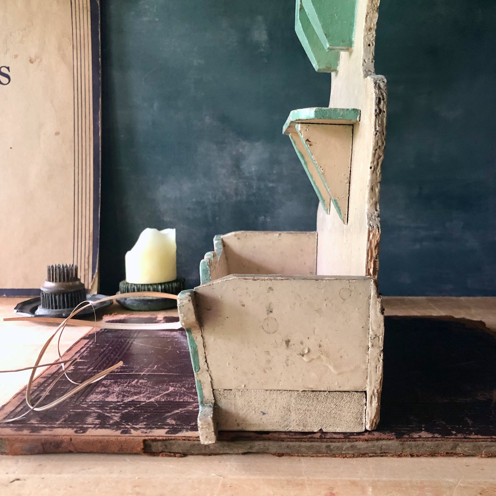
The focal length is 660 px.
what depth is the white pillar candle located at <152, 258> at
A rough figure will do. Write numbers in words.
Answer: Eighty-six centimetres
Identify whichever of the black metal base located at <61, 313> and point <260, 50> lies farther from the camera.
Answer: Point <260, 50>
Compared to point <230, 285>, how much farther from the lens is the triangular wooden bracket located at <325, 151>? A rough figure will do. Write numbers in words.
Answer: Eight centimetres
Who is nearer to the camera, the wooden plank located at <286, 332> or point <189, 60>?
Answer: The wooden plank located at <286, 332>
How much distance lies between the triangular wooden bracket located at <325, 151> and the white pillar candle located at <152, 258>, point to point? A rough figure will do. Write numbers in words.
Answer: Thirty-six centimetres
